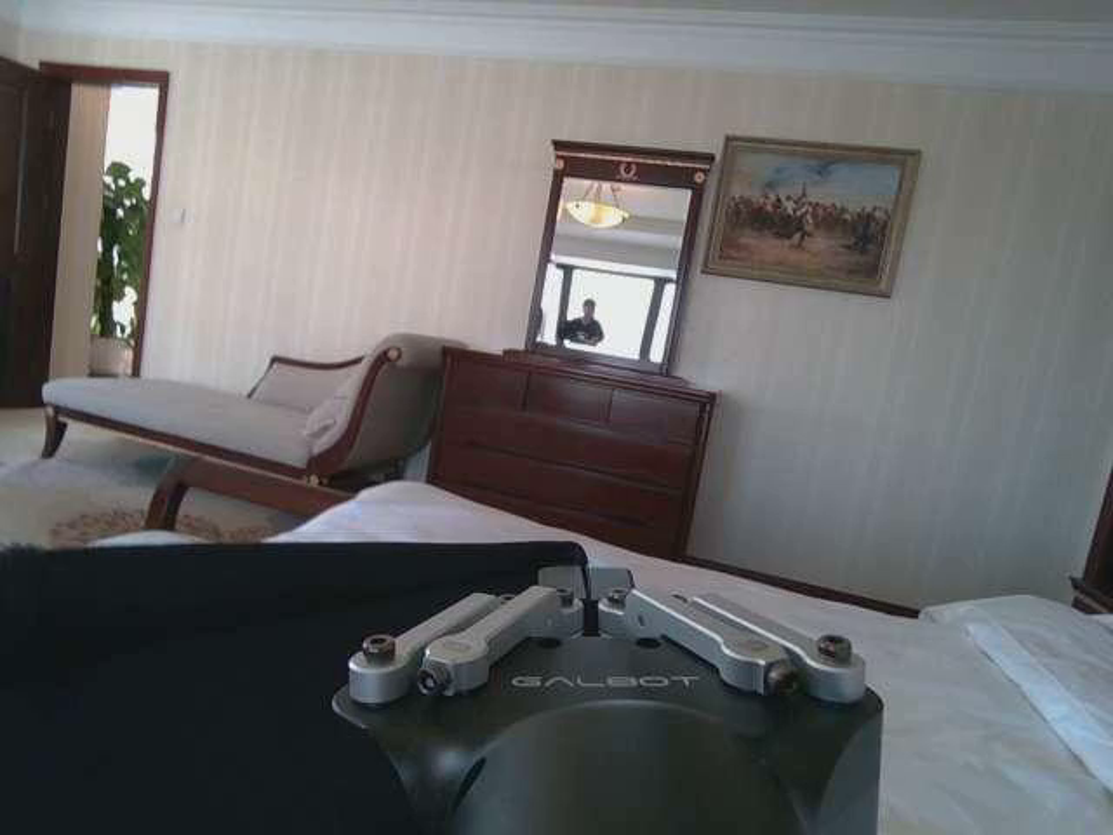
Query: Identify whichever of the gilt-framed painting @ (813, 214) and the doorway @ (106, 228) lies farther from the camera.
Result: The doorway.
